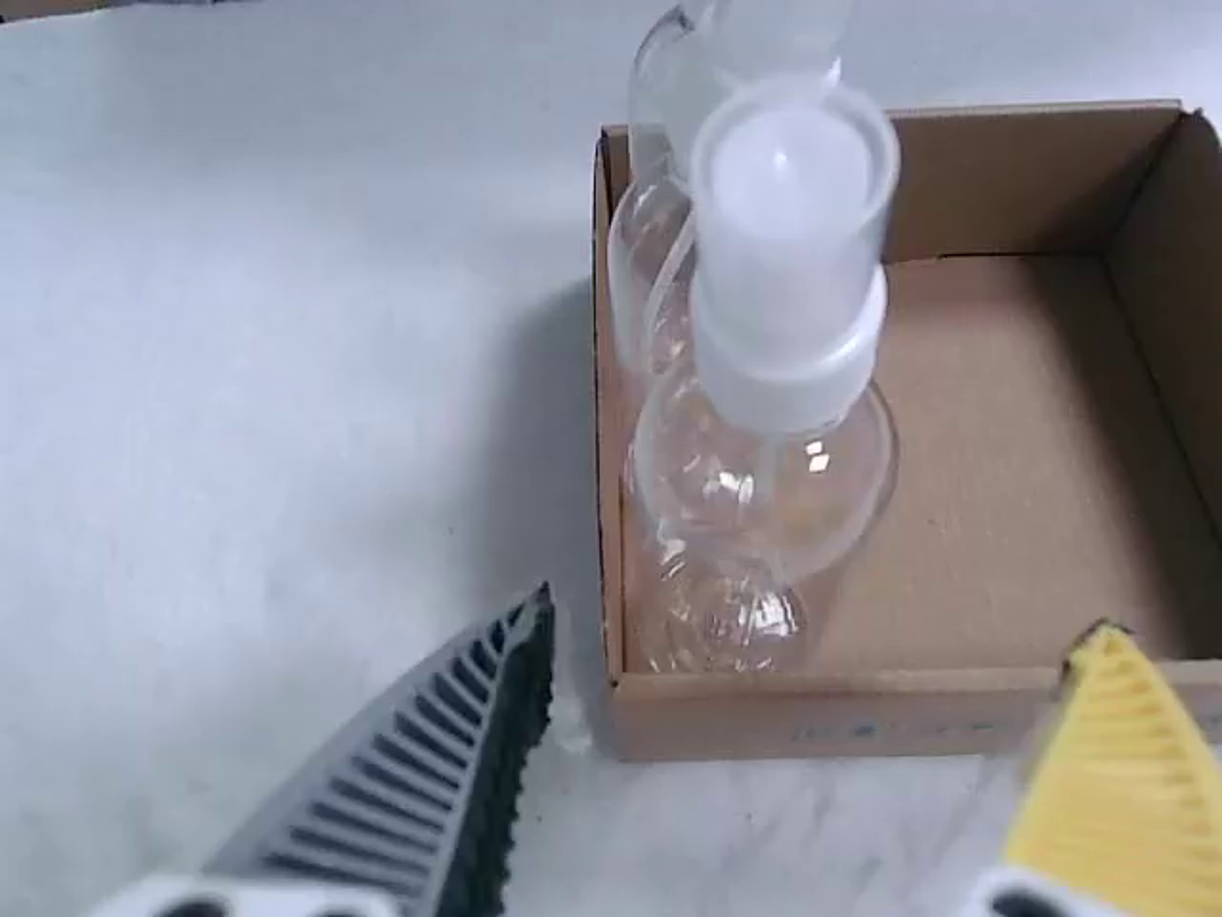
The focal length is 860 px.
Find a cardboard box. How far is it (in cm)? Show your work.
Position in the image: (1051, 362)
Edge pixels: (905, 114), (918, 754)
Size in the image = √((918 - 905)² + (754 - 114)²) = 640 px
Actual size ≈ 15.8 cm
Depth = focal length × actual size / size in the image = 860 × 15.8 / 640 = 21.2 cm
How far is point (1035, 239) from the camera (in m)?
0.252
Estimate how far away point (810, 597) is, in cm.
20.4
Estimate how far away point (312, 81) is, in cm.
32.1
